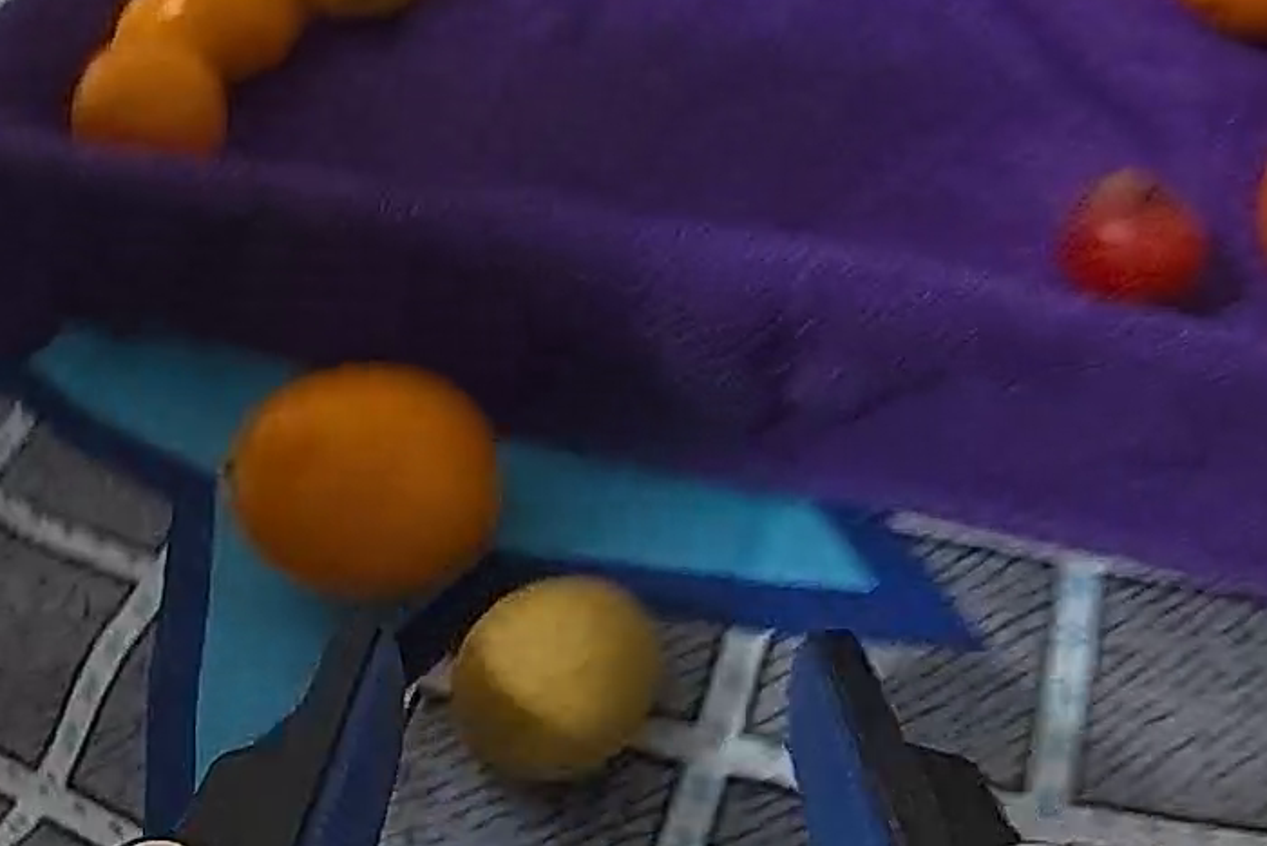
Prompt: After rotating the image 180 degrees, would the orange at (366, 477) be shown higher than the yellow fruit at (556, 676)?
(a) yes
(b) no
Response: b

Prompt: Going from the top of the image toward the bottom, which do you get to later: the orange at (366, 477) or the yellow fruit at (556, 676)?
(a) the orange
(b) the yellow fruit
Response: b

